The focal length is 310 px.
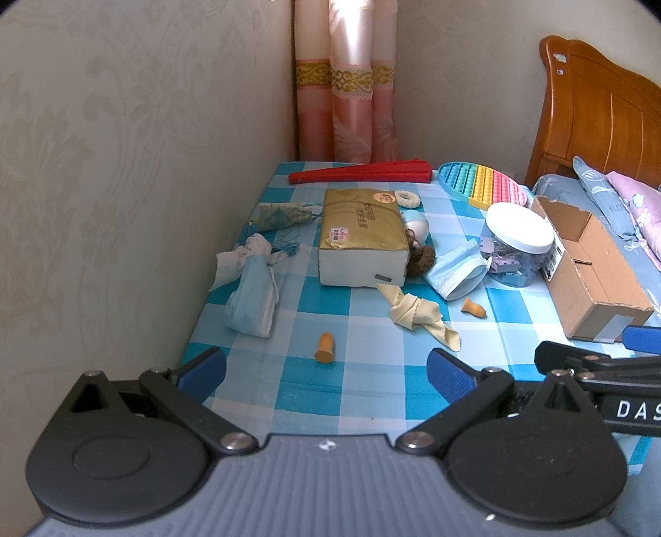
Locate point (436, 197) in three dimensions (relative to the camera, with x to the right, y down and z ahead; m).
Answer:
(0.198, -0.145, 0.522)

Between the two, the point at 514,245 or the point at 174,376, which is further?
the point at 514,245

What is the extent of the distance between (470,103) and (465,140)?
0.559 ft

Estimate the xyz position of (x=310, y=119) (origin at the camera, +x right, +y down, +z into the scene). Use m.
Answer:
(-0.042, -0.391, 0.689)

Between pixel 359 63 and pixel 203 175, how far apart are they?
439 mm

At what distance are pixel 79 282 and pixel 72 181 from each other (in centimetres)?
6.4

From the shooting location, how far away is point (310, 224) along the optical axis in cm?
45.1

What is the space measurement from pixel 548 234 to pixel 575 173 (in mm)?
1047

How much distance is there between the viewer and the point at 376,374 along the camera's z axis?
273 mm

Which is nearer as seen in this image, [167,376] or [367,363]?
[167,376]

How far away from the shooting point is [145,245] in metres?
0.22

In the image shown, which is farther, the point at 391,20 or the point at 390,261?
the point at 391,20

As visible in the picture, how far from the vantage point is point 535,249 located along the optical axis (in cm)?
30.8

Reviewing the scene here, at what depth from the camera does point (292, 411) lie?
0.24 meters

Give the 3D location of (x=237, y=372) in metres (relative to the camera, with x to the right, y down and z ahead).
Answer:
(-0.085, 0.090, 0.272)

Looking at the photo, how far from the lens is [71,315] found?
5.59 inches

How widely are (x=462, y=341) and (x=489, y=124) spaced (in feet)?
3.94

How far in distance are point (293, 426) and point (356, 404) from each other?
0.06 m

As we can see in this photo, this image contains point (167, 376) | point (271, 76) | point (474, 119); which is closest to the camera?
point (167, 376)

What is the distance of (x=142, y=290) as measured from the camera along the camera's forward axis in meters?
0.22

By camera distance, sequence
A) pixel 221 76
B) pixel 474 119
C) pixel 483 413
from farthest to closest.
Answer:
1. pixel 474 119
2. pixel 221 76
3. pixel 483 413

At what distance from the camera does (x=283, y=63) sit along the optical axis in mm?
536

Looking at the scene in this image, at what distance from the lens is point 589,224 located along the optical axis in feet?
1.26
